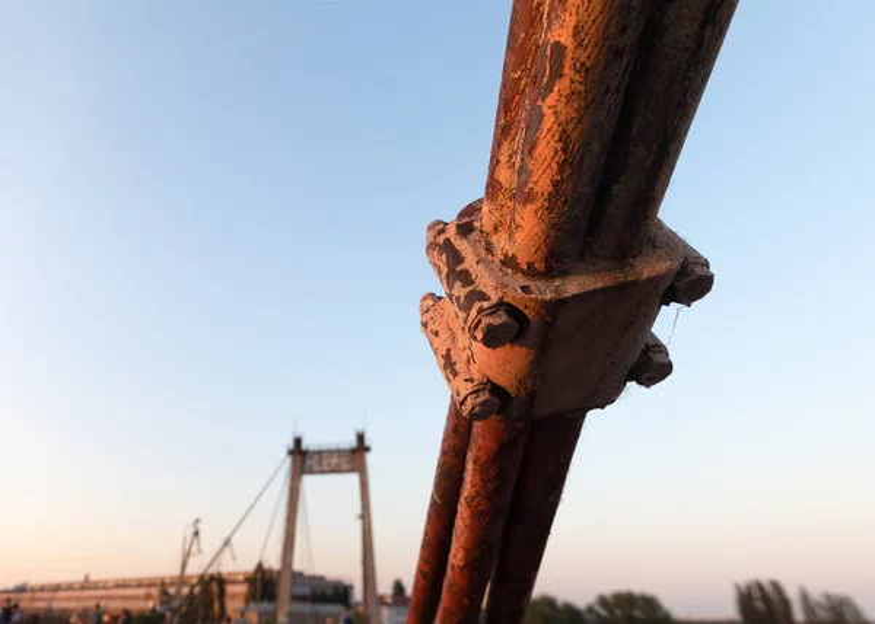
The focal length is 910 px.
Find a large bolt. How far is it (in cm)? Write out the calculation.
Position in the image: (651, 363)
Endpoints: (642, 385), (661, 341)
Apparent size = sqrt((661 - 642)^2 + (385 - 341)^2) = 48 px
Actual size ≈ 3.8 cm
Depth = focal length * actual size / apparent size = 910 * 3.8 / 48 = 72.0 cm
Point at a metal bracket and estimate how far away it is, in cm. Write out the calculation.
Position in the image: (551, 322)
Endpoints: (426, 334), (706, 293)
Apparent size = sqrt((706 - 426)^2 + (334 - 293)^2) = 283 px
Actual size ≈ 20.7 cm
Depth = focal length * actual size / apparent size = 910 * 20.7 / 283 = 66.6 cm
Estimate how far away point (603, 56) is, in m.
0.525
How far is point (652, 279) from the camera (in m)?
0.631
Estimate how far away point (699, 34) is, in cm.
52.7
